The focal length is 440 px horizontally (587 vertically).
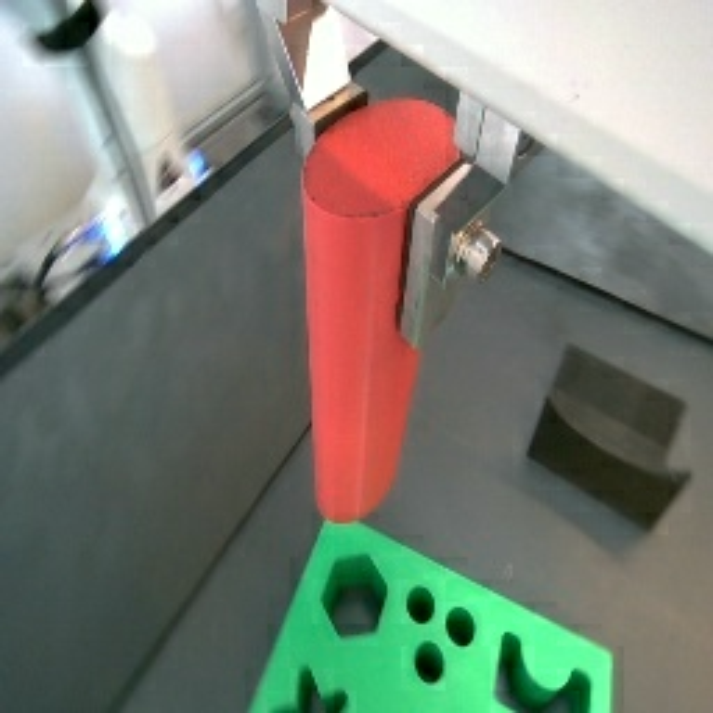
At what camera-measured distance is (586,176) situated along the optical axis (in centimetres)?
57.1

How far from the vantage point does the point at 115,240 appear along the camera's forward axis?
23.29 inches

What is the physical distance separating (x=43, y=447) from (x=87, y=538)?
66mm

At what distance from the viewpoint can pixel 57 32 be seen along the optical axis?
0.45m

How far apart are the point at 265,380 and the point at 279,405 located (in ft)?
0.08

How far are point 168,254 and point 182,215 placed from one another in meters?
0.04

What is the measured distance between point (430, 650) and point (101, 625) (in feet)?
0.88

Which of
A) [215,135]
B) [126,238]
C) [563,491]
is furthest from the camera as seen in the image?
[215,135]

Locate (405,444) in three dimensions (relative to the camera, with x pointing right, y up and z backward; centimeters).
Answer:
(6.2, -6.9, -47.3)

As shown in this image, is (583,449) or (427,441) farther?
(427,441)

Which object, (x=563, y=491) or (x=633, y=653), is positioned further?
(x=563, y=491)

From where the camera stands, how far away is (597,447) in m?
0.39

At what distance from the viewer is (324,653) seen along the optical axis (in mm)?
326

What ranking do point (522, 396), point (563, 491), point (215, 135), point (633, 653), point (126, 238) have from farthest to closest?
1. point (215, 135)
2. point (126, 238)
3. point (522, 396)
4. point (563, 491)
5. point (633, 653)

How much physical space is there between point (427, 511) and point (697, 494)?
0.26 meters

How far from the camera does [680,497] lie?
42.1cm

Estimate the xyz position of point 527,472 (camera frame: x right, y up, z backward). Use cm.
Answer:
(18.5, -8.7, -44.7)

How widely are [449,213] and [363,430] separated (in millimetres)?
82

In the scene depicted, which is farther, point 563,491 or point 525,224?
point 525,224

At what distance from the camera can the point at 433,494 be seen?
1.446 ft

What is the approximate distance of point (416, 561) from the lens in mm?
357

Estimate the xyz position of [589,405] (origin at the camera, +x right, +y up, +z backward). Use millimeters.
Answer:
(264, -37, -475)

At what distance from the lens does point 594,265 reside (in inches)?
22.28
